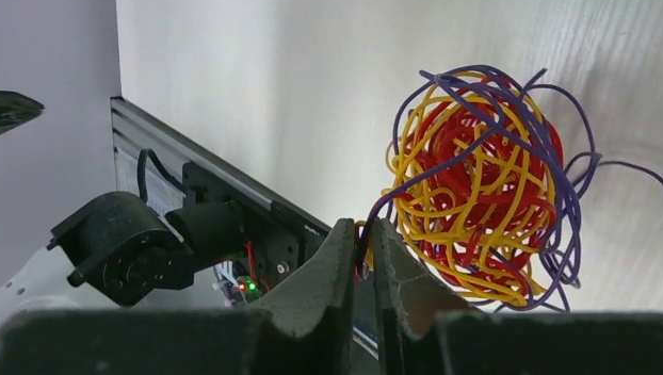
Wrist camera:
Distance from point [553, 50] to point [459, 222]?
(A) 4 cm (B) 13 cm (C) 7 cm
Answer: (B)
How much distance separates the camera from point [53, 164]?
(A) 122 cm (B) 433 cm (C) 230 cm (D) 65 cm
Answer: (D)
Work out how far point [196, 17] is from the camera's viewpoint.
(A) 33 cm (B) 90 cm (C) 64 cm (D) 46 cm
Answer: (D)
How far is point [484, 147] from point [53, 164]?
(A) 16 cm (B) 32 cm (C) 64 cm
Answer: (C)
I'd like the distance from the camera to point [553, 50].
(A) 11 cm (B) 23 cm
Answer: (B)
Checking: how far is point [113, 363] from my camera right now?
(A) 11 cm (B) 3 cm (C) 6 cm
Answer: (B)
